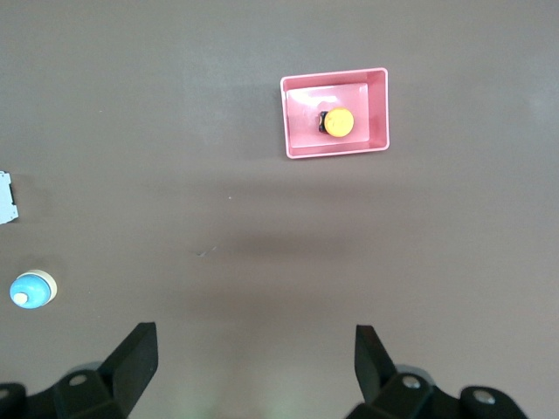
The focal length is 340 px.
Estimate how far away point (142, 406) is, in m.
0.64
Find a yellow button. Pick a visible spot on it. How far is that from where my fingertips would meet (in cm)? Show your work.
Where the fingertips would meet: at (259, 333), depth: about 16.4 cm
Yellow button: at (338, 121), depth: about 44.6 cm
Forward = object depth - fingertip depth = 44.6 - 16.4 = 28.2 cm
Right of the fingertips: about 8.6 cm
Down from the fingertips: about -17.7 cm
Straight-line distance = sqrt(forward^2 + right^2 + down^2) = sqrt(28.2^2 + 8.6^2 + (-17.7)^2) = 34.4 cm
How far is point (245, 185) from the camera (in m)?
0.55
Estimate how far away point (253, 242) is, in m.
0.57
